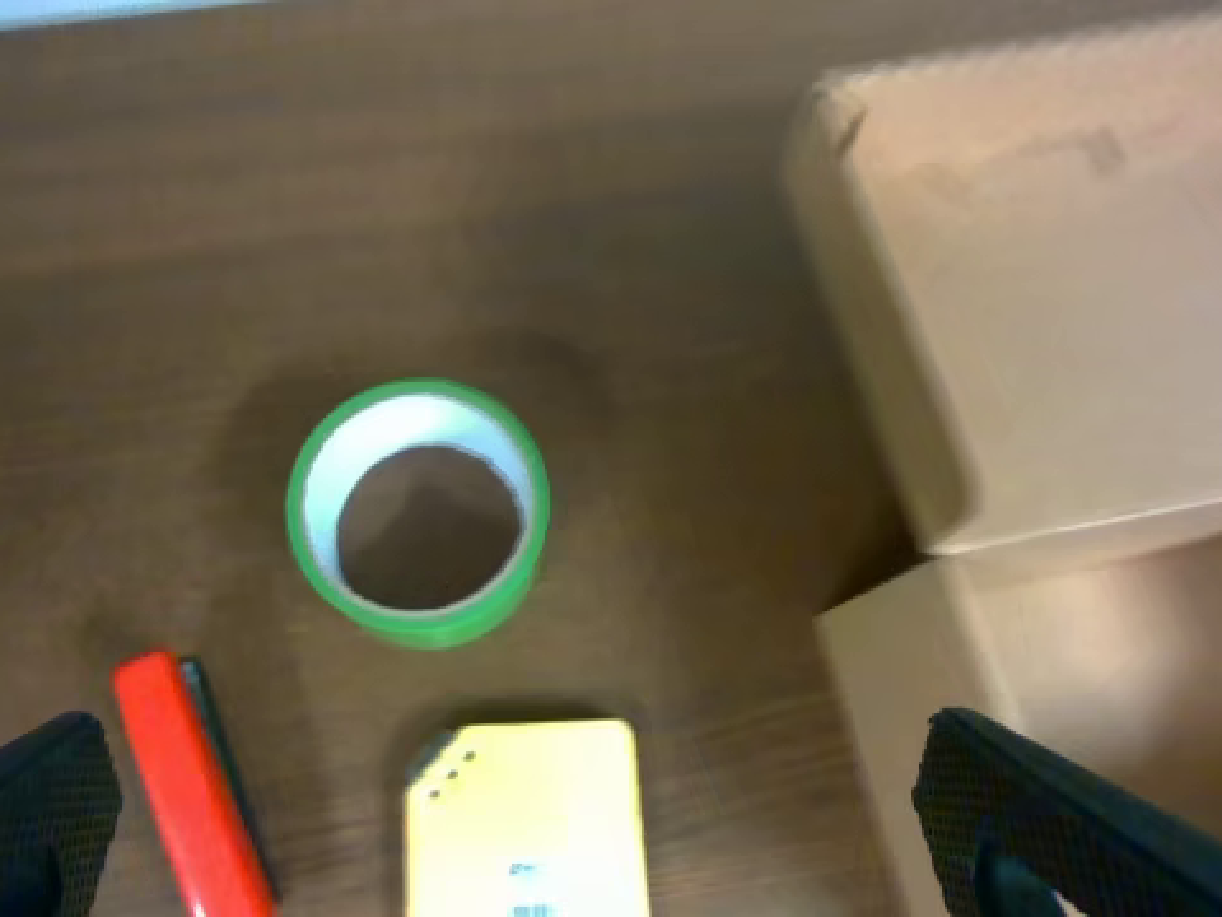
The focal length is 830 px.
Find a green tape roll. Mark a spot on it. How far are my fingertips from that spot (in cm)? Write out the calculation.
Where the fingertips would meet: at (518, 752), depth ≈ 9.5 cm
Green tape roll: at (406, 416), depth ≈ 30.8 cm
Ahead = object depth - fingertip depth = 30.8 - 9.5 = 21.3 cm
Right of the fingertips ≈ -4.4 cm
Down from the fingertips ≈ -5.0 cm
Distance = √(ahead² + right² + down²) = √(21.3² + (-4.4)² + (-5.0)²) = 22.3 cm
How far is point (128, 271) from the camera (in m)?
0.371
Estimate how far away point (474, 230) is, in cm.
37.8
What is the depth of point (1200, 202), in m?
0.265
